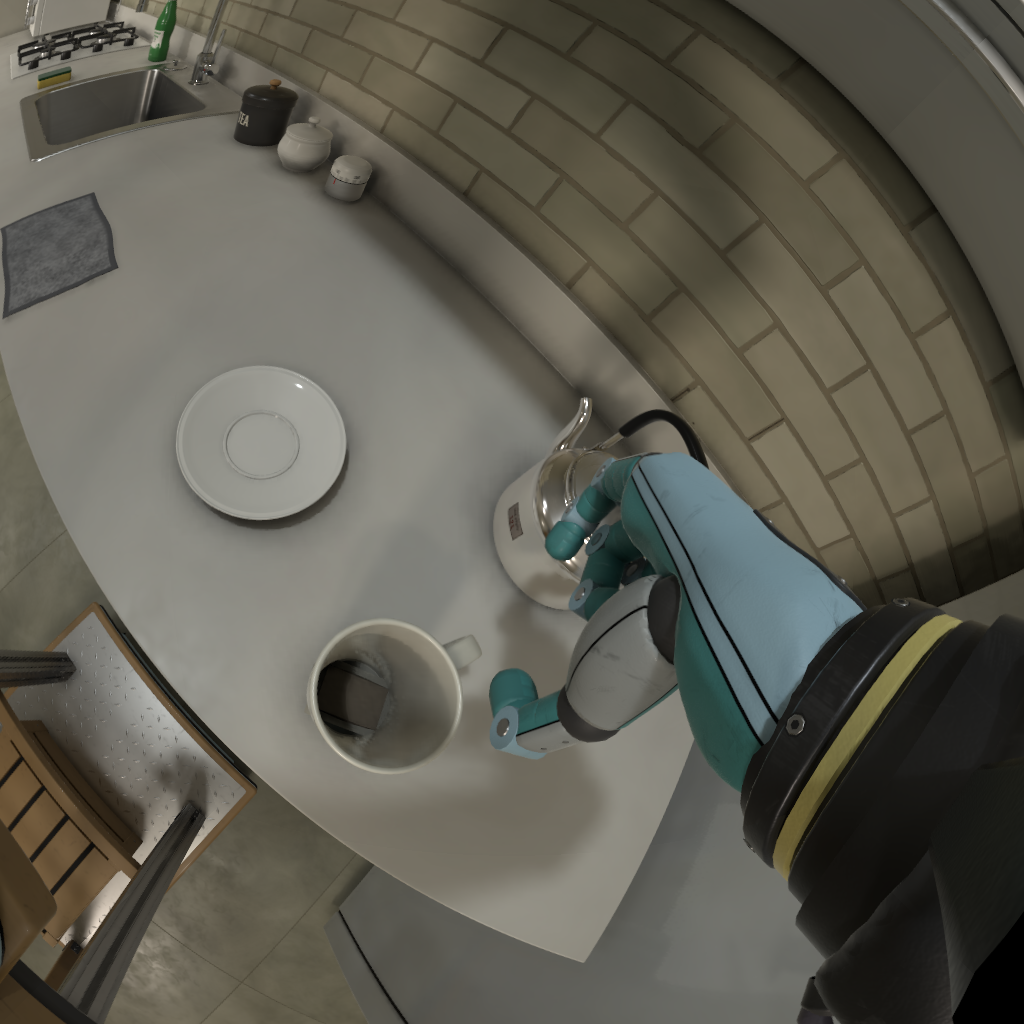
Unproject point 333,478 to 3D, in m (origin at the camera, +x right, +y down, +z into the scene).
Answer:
(-0.146, -0.027, 0.337)

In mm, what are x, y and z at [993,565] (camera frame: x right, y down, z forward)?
(716, 80, 361)

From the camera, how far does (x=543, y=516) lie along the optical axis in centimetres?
36.4

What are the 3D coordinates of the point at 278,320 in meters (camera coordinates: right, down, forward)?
(-0.245, -0.201, 0.384)

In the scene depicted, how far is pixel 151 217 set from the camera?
0.326 meters

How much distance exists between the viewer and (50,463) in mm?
211

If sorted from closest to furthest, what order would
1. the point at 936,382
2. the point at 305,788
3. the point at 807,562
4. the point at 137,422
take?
1. the point at 807,562
2. the point at 305,788
3. the point at 137,422
4. the point at 936,382

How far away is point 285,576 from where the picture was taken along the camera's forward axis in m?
0.303

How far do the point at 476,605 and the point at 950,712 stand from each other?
0.370 meters

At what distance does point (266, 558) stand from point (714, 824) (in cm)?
57.6

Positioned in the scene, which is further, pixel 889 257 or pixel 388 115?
pixel 388 115

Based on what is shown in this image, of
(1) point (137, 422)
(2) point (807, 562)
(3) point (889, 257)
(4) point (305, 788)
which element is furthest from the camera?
(3) point (889, 257)

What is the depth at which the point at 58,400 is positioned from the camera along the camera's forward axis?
0.225 metres

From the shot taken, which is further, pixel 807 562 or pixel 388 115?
pixel 388 115

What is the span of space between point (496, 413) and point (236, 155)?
2.074ft

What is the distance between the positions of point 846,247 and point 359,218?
63.9cm

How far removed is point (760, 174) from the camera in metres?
0.321

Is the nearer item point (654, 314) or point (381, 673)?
point (381, 673)

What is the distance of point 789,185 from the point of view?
31.1 cm

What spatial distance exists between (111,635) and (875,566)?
143.1cm

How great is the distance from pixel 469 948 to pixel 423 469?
28.50 inches

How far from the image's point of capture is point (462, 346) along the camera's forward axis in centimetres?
51.3

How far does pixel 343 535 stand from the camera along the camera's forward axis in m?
0.343
